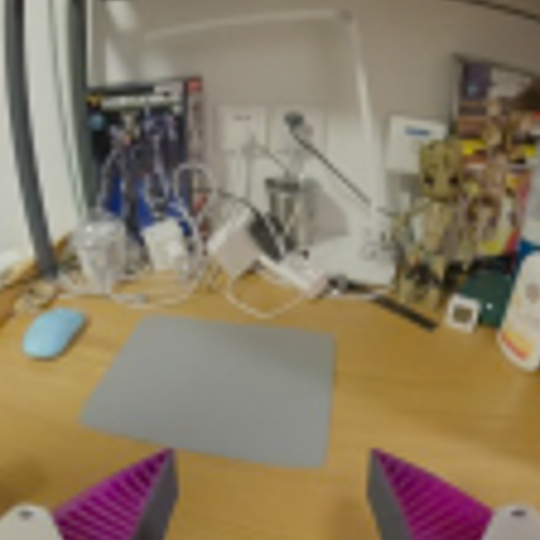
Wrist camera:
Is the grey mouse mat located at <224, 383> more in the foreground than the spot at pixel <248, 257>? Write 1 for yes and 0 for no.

1

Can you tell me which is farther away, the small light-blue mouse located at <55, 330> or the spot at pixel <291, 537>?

small light-blue mouse located at <55, 330>

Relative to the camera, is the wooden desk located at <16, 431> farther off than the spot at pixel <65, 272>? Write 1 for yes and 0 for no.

0

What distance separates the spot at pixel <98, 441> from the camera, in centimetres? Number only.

38.2

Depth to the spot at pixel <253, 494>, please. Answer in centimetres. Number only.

33.8

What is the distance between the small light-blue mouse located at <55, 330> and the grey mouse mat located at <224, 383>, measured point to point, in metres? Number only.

0.244

